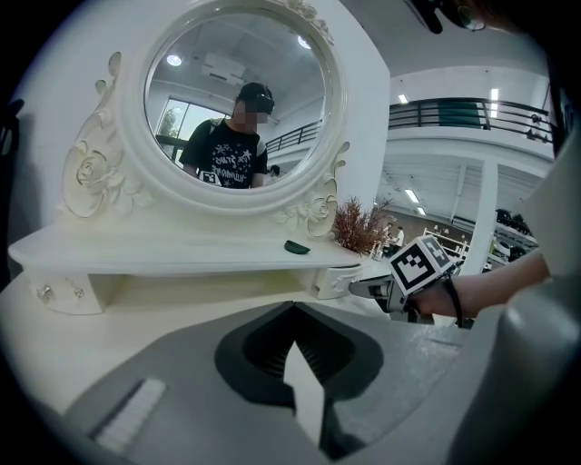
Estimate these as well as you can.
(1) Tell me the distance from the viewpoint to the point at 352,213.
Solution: I'd estimate 396 mm.
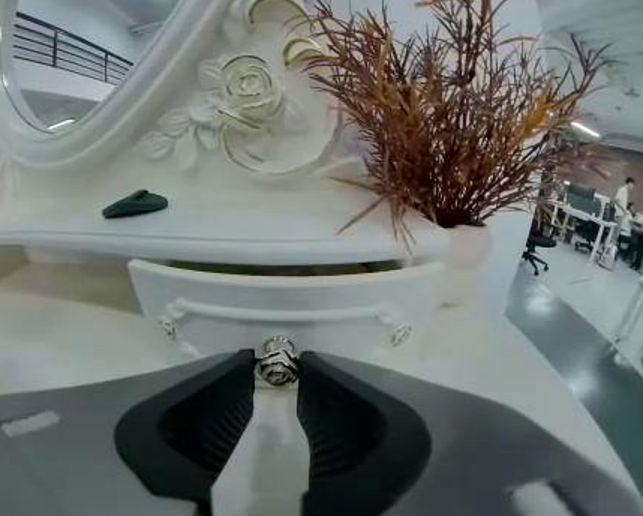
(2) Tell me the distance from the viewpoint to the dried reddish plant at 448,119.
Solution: I'd estimate 129 mm.
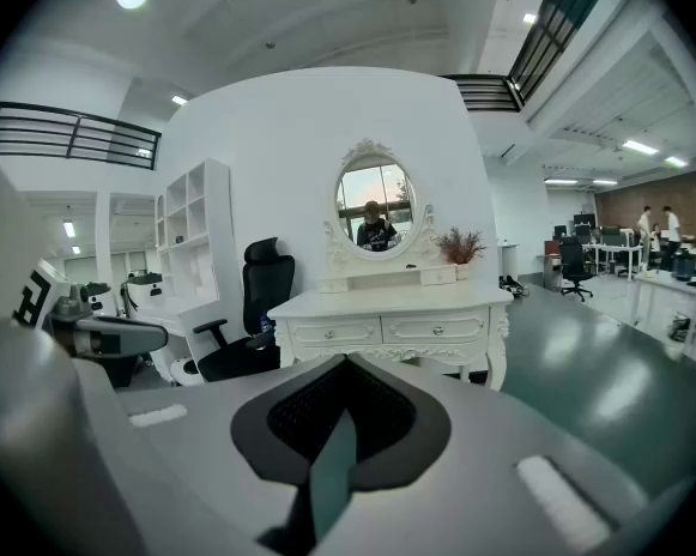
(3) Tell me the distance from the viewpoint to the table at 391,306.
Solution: I'd estimate 644 mm.
